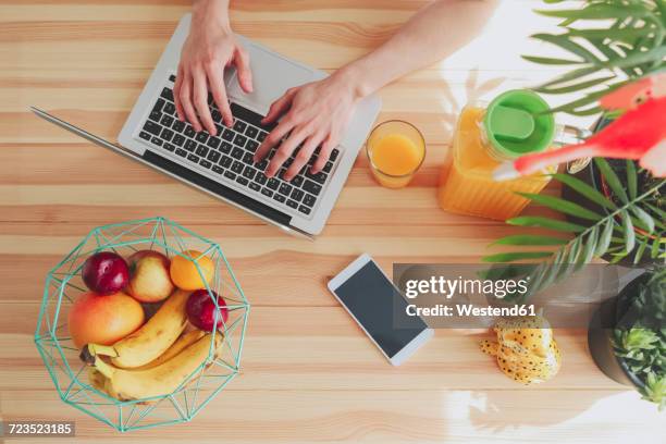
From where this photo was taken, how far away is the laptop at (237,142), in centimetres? The laptop at (237,142) appears at a camera distance of 108.1 centimetres.
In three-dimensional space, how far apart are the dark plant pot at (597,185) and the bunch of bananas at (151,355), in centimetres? The straight-line distance between the dark plant pot at (597,185) and the bunch of bananas at (151,355) is 61.6 centimetres.
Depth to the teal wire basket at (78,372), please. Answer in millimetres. The teal wire basket at (78,372) lies at roughly 1044 millimetres from the camera.
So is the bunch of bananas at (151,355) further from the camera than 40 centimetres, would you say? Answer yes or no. Yes
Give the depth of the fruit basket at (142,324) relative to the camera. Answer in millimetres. The fruit basket at (142,324) lies at roughly 994 millimetres from the camera.
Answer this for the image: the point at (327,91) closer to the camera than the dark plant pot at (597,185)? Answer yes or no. No
